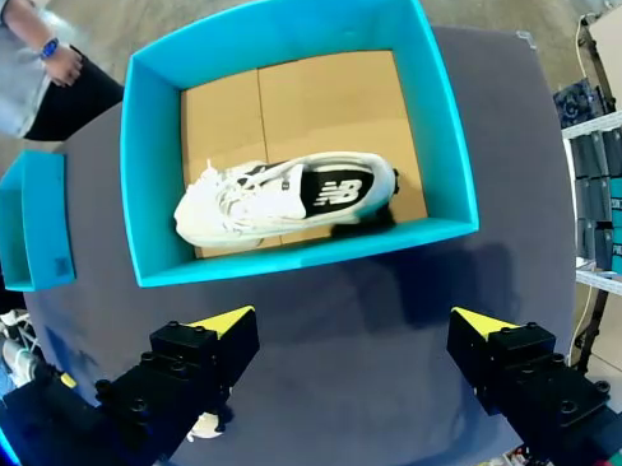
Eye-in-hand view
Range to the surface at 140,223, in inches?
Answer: 11.0
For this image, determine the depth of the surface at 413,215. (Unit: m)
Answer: 0.354
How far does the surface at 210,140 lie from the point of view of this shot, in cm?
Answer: 37.8
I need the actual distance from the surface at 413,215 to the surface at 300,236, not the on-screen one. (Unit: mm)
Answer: 162
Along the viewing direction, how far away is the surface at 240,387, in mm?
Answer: 418
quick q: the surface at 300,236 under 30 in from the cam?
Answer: yes
